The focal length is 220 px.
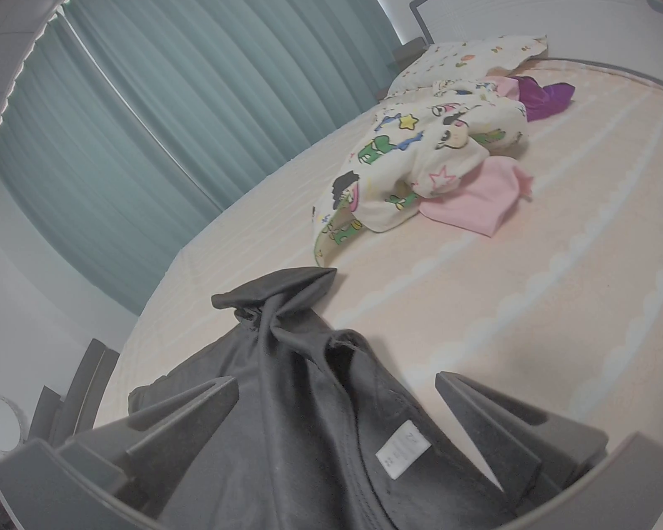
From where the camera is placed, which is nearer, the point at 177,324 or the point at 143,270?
the point at 177,324

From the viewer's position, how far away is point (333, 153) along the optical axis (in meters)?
0.646

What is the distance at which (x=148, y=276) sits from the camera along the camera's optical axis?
161.3 centimetres

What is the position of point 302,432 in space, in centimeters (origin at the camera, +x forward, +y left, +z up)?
(12.5, 2.0, -11.6)

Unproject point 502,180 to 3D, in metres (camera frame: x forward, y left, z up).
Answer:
(0.156, -0.153, 0.077)

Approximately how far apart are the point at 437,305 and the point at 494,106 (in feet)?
0.649

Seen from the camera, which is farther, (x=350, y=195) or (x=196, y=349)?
(x=196, y=349)

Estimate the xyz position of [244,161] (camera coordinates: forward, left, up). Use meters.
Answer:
(1.316, 0.585, 0.700)

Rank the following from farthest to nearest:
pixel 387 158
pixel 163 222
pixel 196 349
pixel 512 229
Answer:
1. pixel 163 222
2. pixel 196 349
3. pixel 387 158
4. pixel 512 229

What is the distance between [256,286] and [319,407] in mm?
145

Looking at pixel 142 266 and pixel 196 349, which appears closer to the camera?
pixel 196 349

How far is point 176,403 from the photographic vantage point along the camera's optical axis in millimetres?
55

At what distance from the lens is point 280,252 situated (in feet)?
1.179

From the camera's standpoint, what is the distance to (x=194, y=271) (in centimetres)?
61.7

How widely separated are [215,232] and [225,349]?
2.465 feet

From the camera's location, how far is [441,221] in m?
0.209

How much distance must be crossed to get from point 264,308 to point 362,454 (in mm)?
159

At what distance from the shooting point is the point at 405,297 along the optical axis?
17.6cm

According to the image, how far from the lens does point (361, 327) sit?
17.9 cm

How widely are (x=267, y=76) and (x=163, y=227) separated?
1.318 m

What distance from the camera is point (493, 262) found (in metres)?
0.150

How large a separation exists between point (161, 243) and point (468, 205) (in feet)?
6.569

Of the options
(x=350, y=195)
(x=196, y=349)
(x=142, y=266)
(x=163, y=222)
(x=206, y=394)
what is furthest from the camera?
(x=142, y=266)
